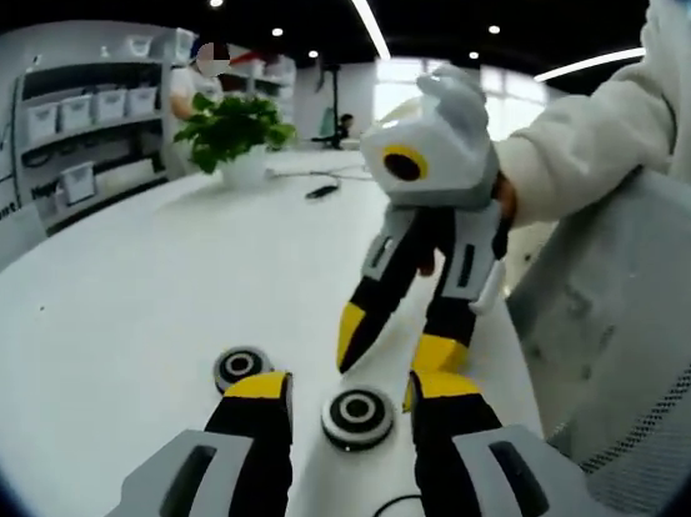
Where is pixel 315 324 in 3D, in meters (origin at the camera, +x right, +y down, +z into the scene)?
(-0.026, 0.058, 0.228)

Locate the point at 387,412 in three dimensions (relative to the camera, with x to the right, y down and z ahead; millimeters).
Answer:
(24, 88, 132)

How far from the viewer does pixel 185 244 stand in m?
0.384

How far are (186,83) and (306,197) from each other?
119.7 centimetres

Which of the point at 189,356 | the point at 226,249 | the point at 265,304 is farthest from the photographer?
the point at 226,249

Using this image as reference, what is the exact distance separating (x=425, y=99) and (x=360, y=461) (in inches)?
8.19

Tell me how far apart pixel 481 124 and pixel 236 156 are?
2.238 ft

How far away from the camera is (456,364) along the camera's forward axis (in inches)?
5.09

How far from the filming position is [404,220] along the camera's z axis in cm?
18.7

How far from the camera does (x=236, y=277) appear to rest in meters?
0.294

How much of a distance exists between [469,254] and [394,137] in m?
0.078

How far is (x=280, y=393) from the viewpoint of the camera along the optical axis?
88 millimetres

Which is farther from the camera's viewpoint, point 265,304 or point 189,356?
point 265,304

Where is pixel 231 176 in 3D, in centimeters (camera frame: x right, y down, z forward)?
(-33.7, -23.9, 70.7)

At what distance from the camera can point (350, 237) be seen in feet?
1.297

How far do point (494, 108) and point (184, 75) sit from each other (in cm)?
508.1

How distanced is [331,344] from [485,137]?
0.185 m

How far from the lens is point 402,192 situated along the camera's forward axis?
0.169 metres

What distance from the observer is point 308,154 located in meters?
1.533

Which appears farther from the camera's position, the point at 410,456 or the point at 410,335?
the point at 410,335

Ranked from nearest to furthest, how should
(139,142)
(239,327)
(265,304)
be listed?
1. (239,327)
2. (265,304)
3. (139,142)

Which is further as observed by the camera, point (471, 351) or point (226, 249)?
point (226, 249)

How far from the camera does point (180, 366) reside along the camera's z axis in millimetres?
172
